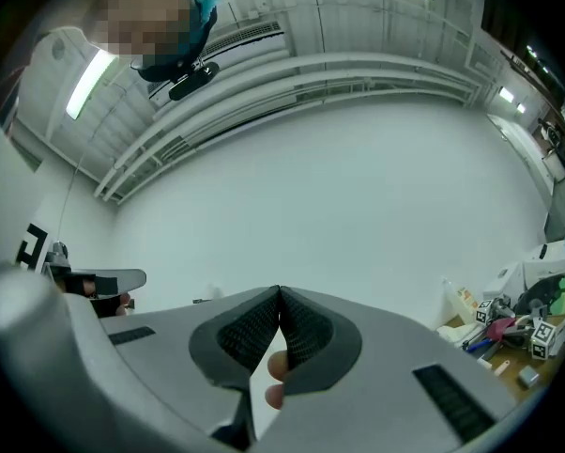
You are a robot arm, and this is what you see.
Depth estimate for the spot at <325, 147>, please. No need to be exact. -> Around 0.93 meters.
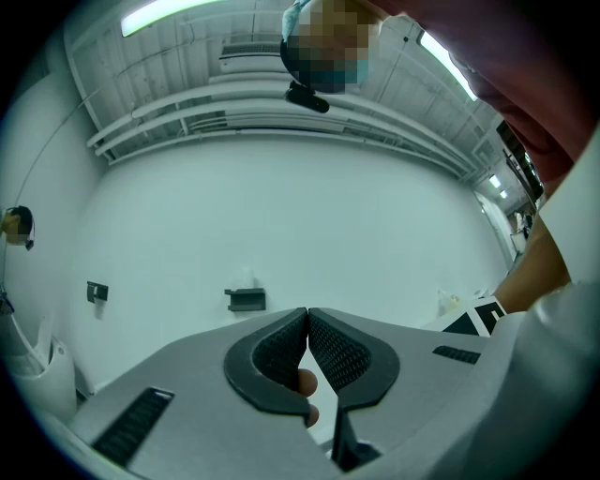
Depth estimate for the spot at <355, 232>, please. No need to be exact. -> Around 0.88 meters.
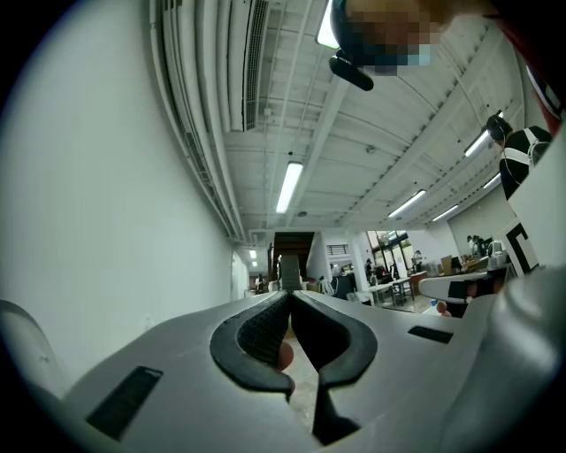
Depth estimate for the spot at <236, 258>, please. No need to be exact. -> Around 3.71 meters.
